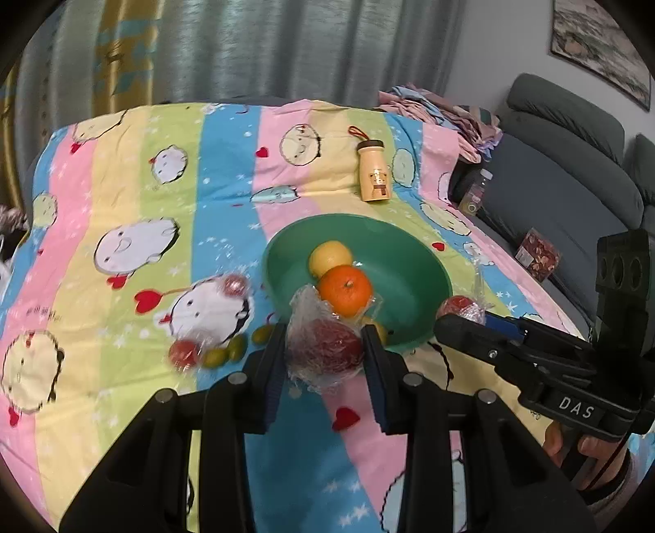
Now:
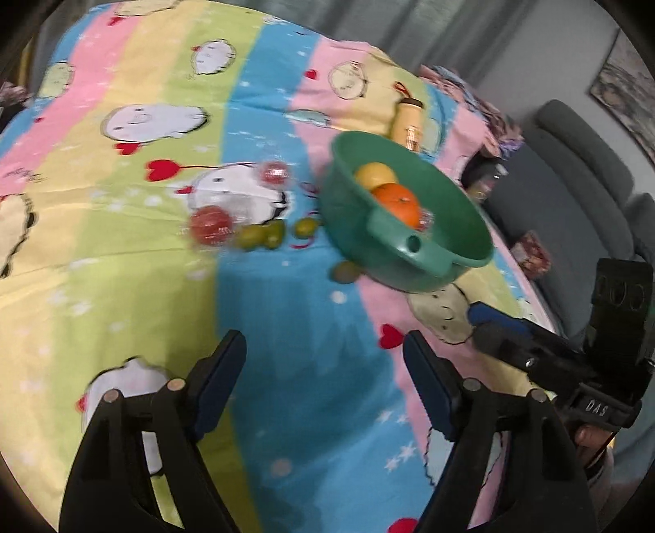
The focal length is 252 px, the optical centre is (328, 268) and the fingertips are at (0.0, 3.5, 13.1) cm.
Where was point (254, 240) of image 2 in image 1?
[218, 361]
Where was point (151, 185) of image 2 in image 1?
[141, 319]
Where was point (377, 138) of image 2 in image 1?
[322, 218]
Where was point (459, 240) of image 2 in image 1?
[427, 295]
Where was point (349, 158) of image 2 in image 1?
[300, 246]
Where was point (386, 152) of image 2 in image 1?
[337, 227]
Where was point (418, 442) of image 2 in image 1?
[372, 503]
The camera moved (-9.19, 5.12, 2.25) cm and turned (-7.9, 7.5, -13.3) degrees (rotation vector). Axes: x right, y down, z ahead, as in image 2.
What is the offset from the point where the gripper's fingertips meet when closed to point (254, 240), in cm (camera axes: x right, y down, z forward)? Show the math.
In image 1: (218, 361)
Lens distortion: too large to triangulate
Depth ≈ 18.1 cm
Right of the camera ≈ -5.6 cm
Down from the camera ≈ -2.1 cm
Offset = (right, down, depth) - fingertips = (-5.6, -2.1, 18.1) - (0.0, 3.5, 13.1) = (-5.6, -5.6, 5.0) cm
Between the fingers? no
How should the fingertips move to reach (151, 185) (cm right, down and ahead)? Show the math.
In image 1: (141, 319)
Lens distortion: too large to triangulate
Depth ≈ 18.3 cm
Right of the camera ≈ -16.6 cm
Down from the camera ≈ -7.7 cm
Offset = (right, down, depth) - fingertips = (-16.6, -7.7, 18.3) - (0.0, 3.5, 13.1) = (-16.6, -11.2, 5.2) cm
Between the fingers? no
